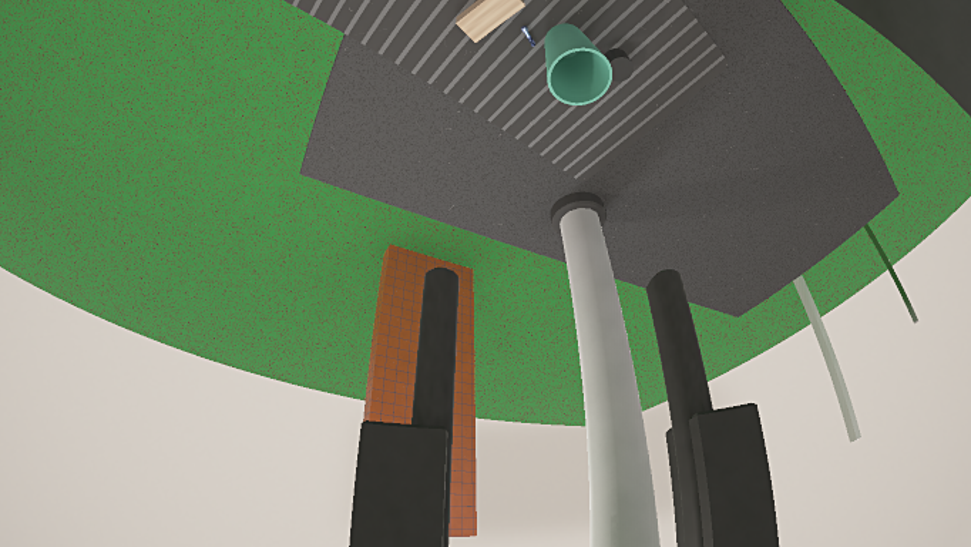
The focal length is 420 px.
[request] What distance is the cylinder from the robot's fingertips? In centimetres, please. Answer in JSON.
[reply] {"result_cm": 39.5}
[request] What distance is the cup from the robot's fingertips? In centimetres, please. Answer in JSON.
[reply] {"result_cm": 37.7}
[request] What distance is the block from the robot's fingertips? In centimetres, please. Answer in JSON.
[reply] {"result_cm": 36.0}
